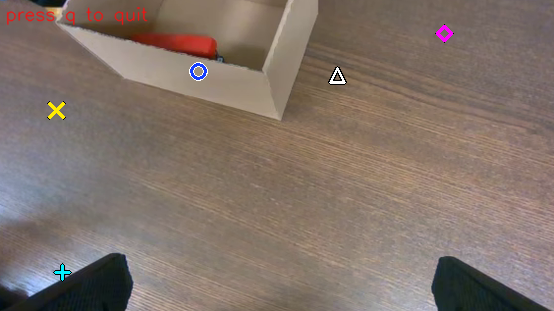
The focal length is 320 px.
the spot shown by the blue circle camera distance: 27.5 centimeters
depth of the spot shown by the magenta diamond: 33.1 centimeters
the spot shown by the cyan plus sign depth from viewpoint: 32.4 centimeters
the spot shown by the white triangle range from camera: 33.6 centimeters
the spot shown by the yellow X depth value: 36.9 centimeters
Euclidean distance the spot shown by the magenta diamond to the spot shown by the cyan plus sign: 46.6 centimeters
